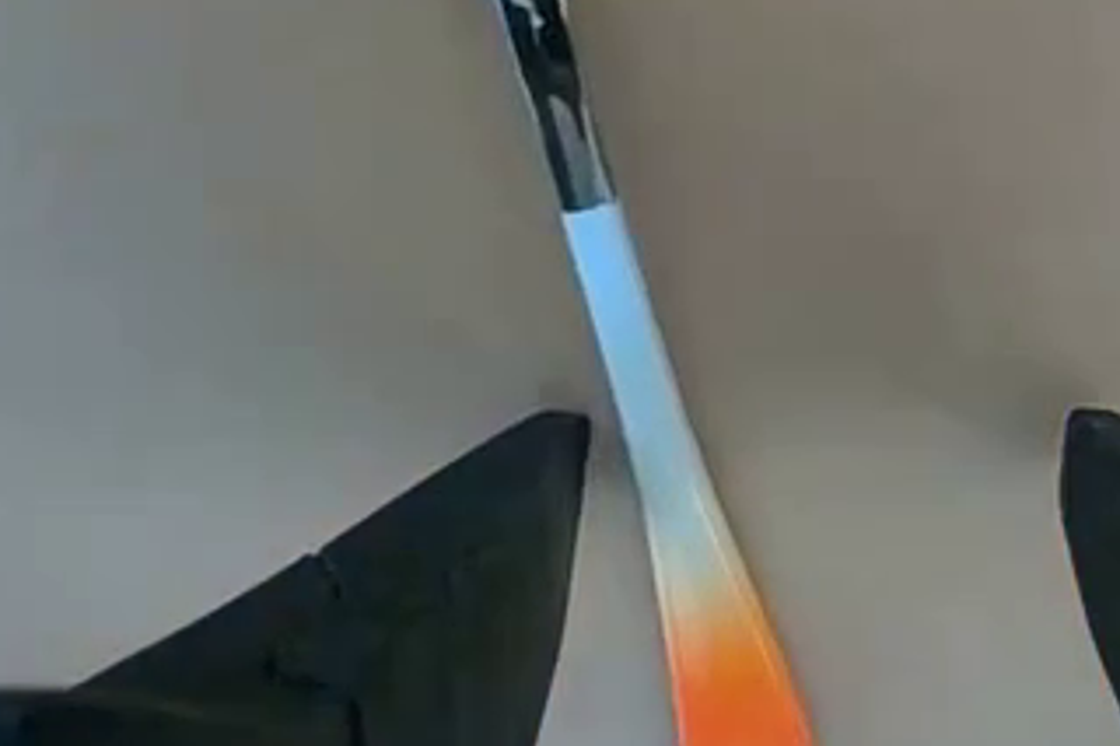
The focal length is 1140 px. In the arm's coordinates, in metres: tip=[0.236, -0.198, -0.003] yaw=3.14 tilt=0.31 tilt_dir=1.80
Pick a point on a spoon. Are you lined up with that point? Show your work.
Spoon: pixel (603, 285)
Going straight down, the gripper lands at: (799, 338)
Error right in the picture ≈ -0.020 m
Error up in the picture ≈ 0.012 m
Picture right, in the arm's axes = (cos(yaw), sin(yaw)) = (cos(3.14), sin(3.14)) = (-1.000, 0.002)
Picture up, in the arm's axes = (-sin(yaw), cos(yaw)) = (-0.002, -1.000)
Move = error right · picture right + error up · picture up = -0.020 · (-1.000, 0.002) + 0.012 · (-0.002, -1.000) = (0.020, -0.012) m
Goal = tip + move = (0.236, -0.198) + (0.020, -0.012) = (0.256, -0.210) m
Length of the move = √(0.020² + (-0.012)²) = 0.023 m
Lined up (within 0.02 m)? 0.023 ≥ 0.02, so no
